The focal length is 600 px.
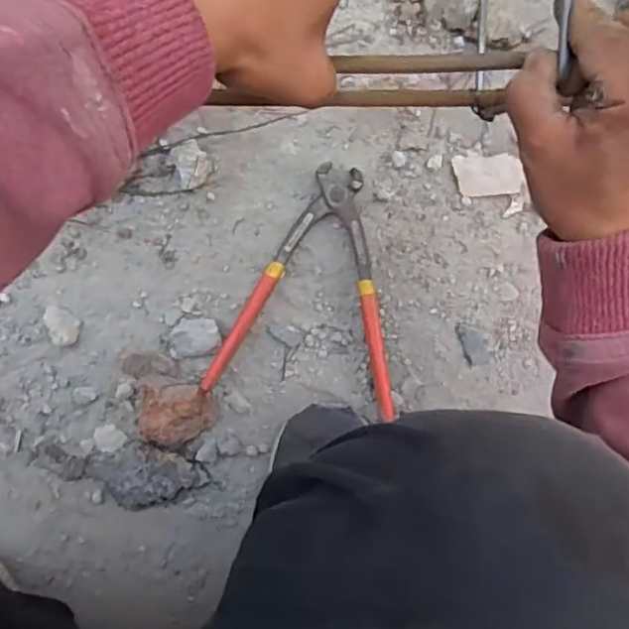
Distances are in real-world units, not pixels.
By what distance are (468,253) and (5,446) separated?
1.472 ft

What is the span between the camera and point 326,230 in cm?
51.1

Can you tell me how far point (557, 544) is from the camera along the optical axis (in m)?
0.153

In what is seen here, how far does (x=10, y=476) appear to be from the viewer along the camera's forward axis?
0.547 m

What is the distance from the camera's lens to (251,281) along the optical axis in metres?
0.519

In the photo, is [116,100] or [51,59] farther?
[116,100]

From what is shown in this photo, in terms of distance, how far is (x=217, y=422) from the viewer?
533 mm

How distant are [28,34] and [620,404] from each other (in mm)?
275

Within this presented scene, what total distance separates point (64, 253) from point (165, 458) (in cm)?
20.0

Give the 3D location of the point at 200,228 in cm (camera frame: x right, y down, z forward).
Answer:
(-9.8, -7.4, 52.1)

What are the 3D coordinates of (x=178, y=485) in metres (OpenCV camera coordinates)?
(-0.121, 0.152, 0.533)

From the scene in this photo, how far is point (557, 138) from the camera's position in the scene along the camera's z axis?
25.9 centimetres

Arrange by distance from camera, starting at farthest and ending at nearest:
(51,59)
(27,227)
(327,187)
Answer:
(327,187)
(27,227)
(51,59)

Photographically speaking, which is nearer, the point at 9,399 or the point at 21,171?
the point at 21,171

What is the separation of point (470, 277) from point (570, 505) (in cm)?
37.3

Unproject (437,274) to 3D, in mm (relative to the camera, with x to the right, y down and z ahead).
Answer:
(106, -35, 518)

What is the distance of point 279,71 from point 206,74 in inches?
1.66

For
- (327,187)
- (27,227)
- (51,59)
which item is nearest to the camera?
(51,59)

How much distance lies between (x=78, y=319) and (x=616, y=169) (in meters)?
0.441

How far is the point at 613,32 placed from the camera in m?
0.251

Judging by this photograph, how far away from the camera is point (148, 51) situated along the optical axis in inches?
7.66

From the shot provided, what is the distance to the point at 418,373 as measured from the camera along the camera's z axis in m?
0.522

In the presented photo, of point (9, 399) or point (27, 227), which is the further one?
point (9, 399)
